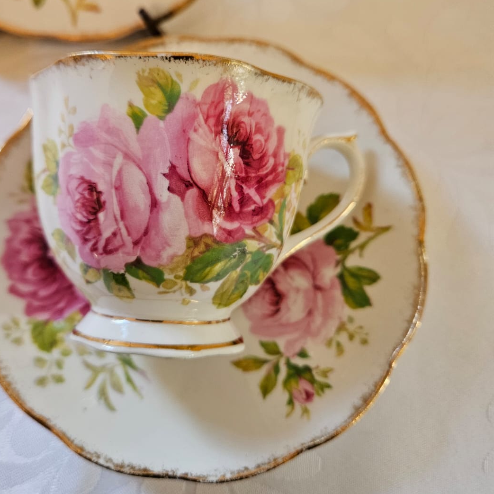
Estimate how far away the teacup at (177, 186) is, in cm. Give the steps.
Opposite edges: (34, 190), (363, 190)
True span ≈ 8.0 cm
Span in the image = 363 - 34 = 329 px
Focal length ≈ 530 px
Depth = focal length · true span / span in the image = 530 · 8.0 / 329 = 12.9 cm
